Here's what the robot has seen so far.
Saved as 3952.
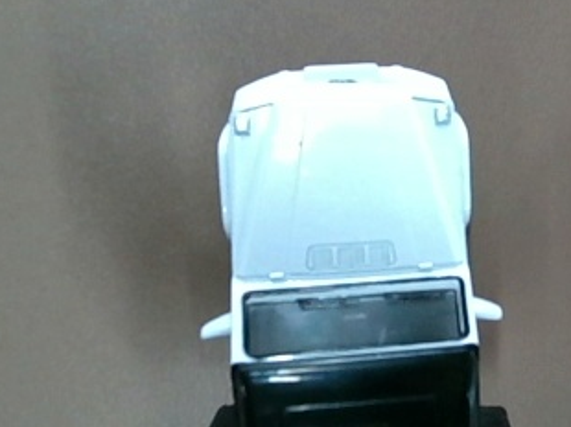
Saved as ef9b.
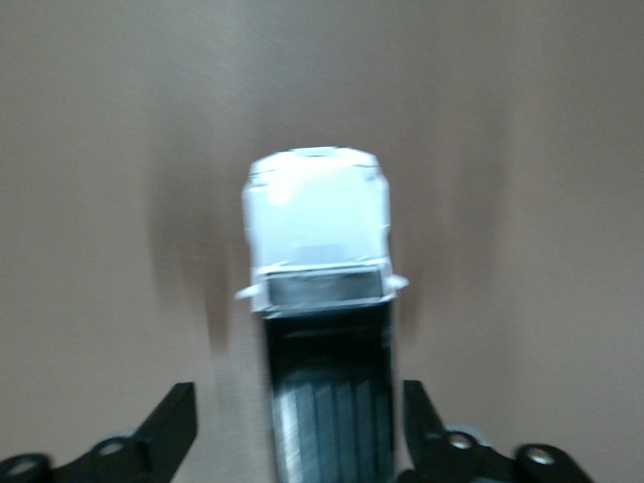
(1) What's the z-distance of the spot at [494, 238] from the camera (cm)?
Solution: roughly 16.9 cm
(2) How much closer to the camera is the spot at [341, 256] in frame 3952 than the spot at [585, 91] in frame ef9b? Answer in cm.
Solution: 2.4 cm
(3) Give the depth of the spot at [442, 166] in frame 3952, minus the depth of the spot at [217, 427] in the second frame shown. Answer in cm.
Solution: -3.8 cm
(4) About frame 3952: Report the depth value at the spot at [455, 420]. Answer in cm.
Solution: roughly 13.0 cm
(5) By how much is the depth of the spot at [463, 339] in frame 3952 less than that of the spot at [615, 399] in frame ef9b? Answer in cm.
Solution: 5.3 cm
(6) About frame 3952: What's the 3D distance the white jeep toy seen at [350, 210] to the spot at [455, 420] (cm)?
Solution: roughly 4.4 cm
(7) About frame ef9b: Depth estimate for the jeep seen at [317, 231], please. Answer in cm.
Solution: roughly 12.6 cm
